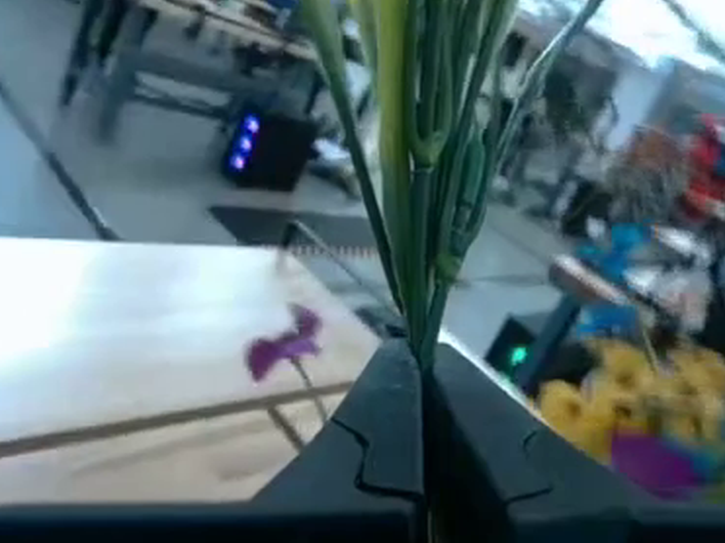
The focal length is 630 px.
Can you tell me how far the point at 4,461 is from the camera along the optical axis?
0.33 m

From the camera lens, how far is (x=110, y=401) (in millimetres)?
389

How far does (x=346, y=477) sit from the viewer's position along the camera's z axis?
0.203ft

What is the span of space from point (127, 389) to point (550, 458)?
14.93 inches

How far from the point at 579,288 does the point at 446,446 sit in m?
1.76

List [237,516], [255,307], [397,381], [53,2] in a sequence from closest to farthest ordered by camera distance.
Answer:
[237,516] < [397,381] < [255,307] < [53,2]

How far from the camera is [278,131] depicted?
140.45 inches

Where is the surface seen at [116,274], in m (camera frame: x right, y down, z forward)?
(-0.193, 0.002, 0.497)

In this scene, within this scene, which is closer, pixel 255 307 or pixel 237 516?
pixel 237 516

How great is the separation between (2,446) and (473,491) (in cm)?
34.4

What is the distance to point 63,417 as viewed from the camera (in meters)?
0.37

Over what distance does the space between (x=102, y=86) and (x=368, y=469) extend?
387.5cm

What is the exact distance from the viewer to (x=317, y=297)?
23.10 inches

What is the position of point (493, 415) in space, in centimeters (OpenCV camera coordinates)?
(1.6, 1.8, 7.7)

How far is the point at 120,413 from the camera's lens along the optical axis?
1.263ft

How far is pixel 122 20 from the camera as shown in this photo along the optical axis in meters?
3.33

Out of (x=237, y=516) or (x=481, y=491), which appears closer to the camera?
(x=237, y=516)

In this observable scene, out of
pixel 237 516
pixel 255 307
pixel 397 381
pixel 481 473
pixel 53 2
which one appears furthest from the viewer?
pixel 53 2

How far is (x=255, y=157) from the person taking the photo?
354.2cm

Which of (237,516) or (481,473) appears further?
(481,473)

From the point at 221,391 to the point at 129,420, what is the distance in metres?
0.07

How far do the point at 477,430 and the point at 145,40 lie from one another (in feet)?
12.44

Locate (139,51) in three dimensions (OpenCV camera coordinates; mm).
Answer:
(-1212, -1196, 3427)
